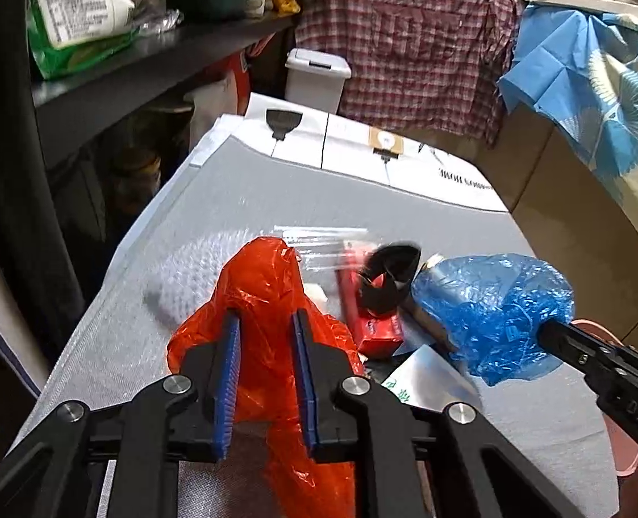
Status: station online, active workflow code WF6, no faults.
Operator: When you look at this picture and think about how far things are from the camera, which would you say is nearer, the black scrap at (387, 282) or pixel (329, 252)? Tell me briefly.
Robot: The black scrap at (387, 282) sits closer.
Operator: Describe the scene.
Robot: A black gripper with blue-lined jaws is at a crumpled orange plastic bag above a grey-covered surface. Behind it are a red box, a black scrap, clear plastic and a blue plastic bag near a second black gripper. A dark shelf stands on the left, with checked and blue patterned cloths at the back.
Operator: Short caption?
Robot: Robot grippers handling crumpled plastic bags
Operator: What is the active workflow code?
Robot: WF6
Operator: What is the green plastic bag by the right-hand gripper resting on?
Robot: The bag by the right-hand gripper is blue, not green, and it is over the grey-covered surface.
